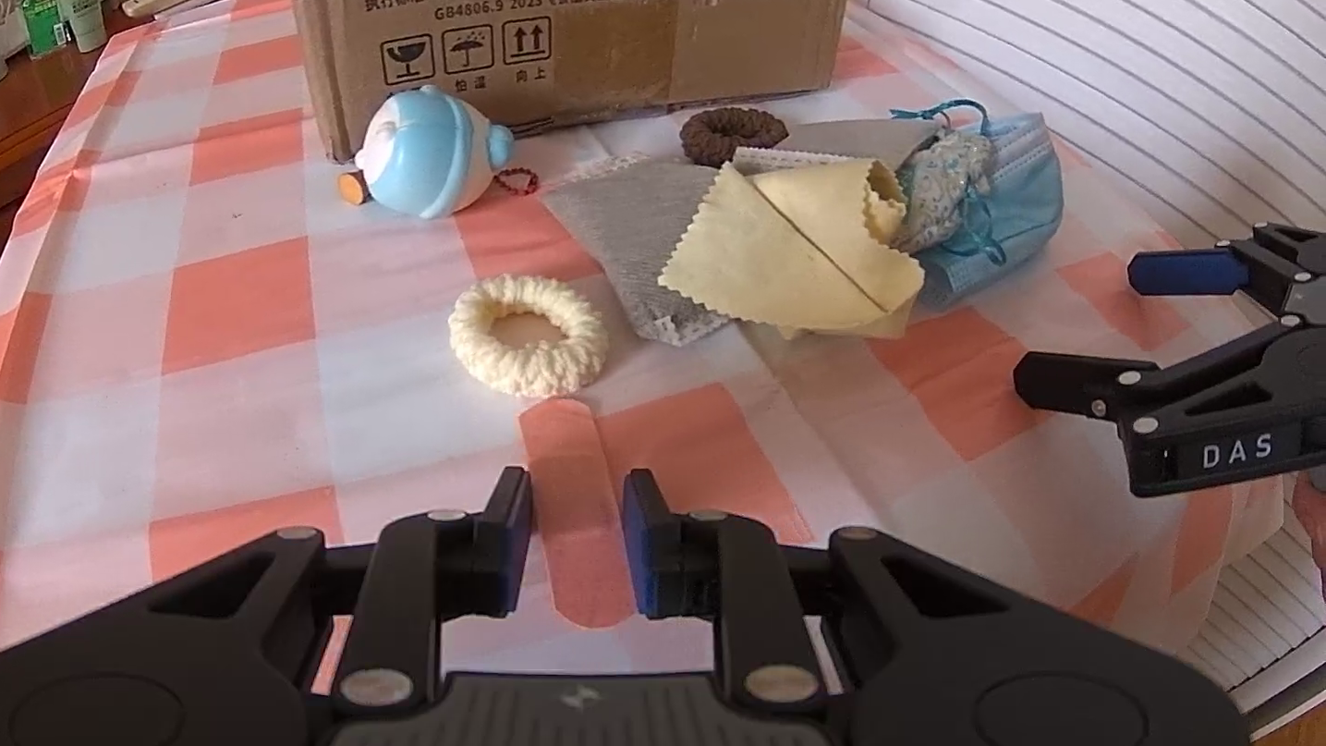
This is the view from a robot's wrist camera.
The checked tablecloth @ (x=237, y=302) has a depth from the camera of 219mm.
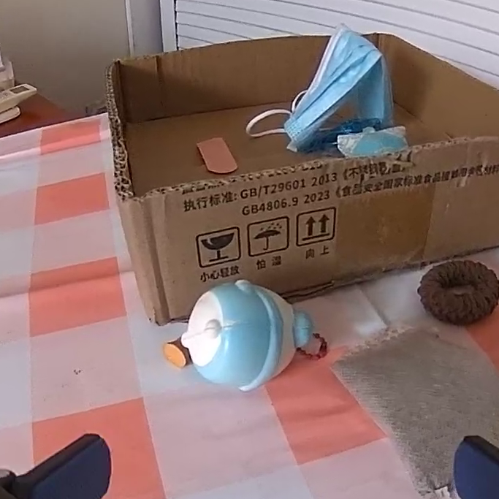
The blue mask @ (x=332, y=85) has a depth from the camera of 355mm.
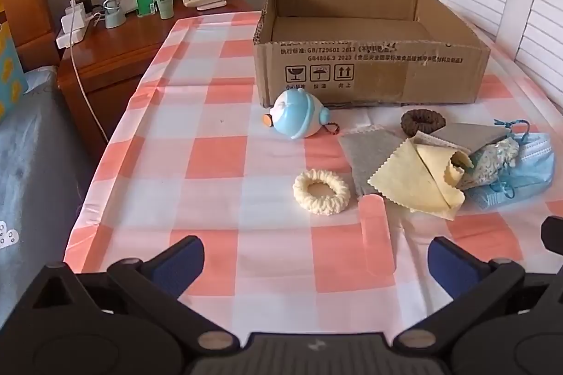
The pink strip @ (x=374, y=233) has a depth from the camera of 256mm.
